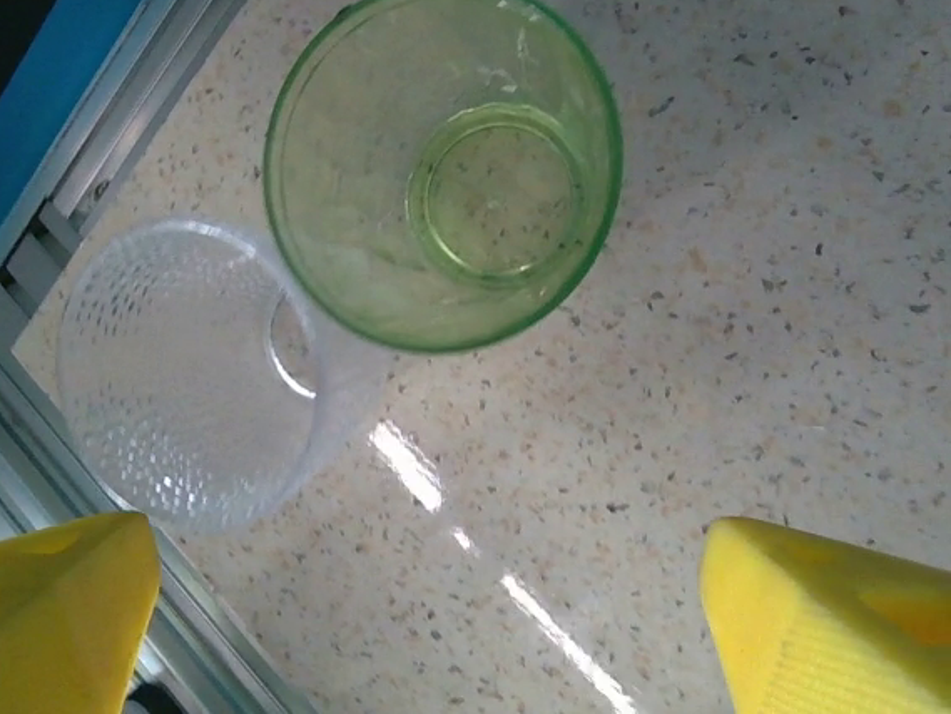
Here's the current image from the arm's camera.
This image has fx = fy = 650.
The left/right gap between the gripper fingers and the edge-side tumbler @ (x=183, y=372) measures seven centimetres left.
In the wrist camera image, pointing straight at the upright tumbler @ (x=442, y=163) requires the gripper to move up.
